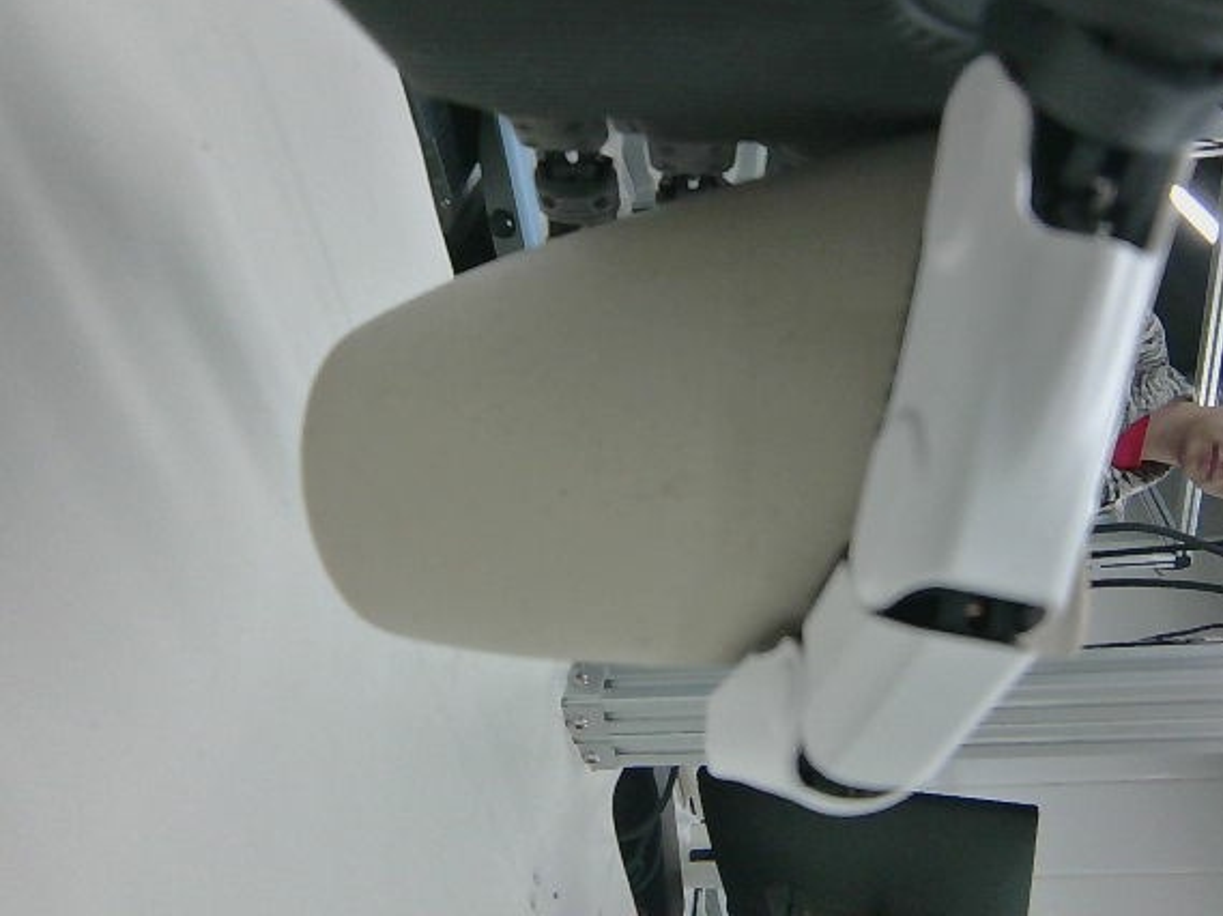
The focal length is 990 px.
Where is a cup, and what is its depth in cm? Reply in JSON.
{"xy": [605, 463], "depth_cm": 11.9}
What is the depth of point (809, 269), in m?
0.111
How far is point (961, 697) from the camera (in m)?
0.097
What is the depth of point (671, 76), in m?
0.100
